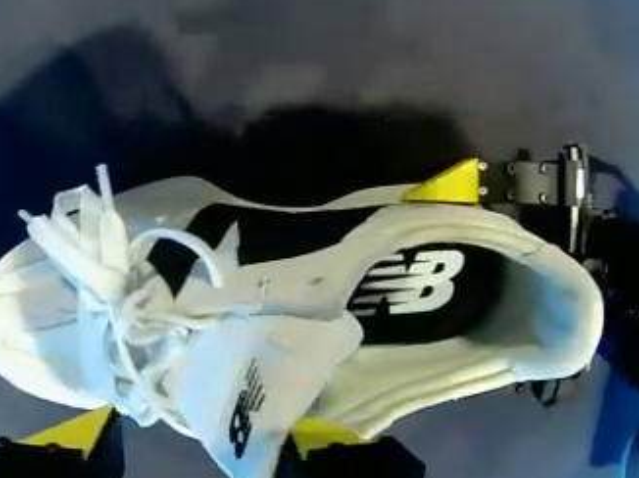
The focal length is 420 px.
depth at the surface at (530, 171): 183 mm.
distance camera to the surface at (216, 57): 202 mm.
range to the surface at (332, 30): 210 mm.
